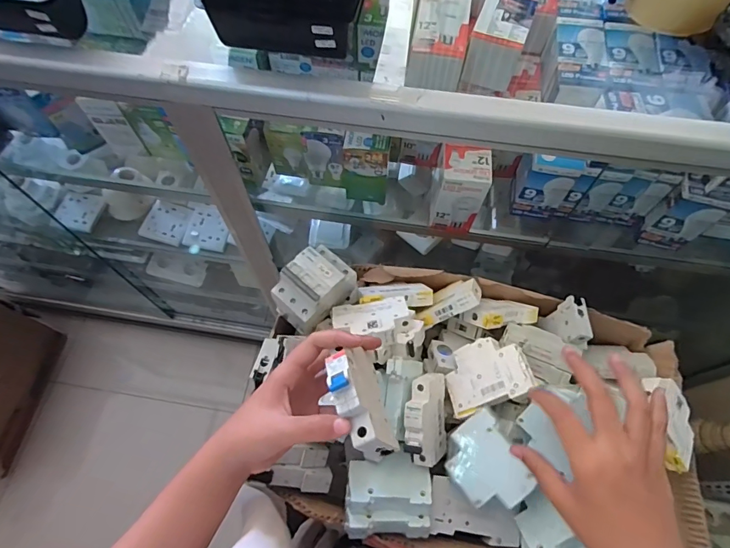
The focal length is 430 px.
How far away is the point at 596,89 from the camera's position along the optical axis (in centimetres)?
52.5

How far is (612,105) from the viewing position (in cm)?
51.2

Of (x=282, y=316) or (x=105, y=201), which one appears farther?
(x=105, y=201)

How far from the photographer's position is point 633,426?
299 mm

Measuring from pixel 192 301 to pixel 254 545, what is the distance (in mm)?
1055

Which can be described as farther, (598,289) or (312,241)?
(598,289)

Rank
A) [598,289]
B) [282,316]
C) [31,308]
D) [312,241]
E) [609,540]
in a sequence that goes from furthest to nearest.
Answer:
[31,308], [598,289], [312,241], [282,316], [609,540]

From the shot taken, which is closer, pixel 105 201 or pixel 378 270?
pixel 378 270

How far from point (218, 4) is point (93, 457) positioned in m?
1.895

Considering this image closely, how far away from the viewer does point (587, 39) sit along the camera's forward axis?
563 mm

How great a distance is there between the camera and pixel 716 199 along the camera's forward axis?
1.732 ft

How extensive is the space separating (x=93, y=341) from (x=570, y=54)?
5.529 feet

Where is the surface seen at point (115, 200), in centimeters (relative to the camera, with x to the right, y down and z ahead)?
(-52.6, -15.6, 90.6)

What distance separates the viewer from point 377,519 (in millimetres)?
390

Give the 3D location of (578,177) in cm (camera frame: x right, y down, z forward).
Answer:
(27.9, -12.6, 56.2)

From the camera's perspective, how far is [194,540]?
1.058 feet

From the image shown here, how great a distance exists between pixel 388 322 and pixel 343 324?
0.049m

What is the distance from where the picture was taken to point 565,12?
587 millimetres

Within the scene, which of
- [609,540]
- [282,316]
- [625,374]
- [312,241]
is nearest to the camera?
[609,540]

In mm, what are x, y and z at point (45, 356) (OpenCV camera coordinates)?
(-1048, 271, 1411)

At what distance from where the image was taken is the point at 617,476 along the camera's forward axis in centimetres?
28.2

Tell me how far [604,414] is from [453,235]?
38.5 cm

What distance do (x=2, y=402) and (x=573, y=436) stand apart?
4.923ft
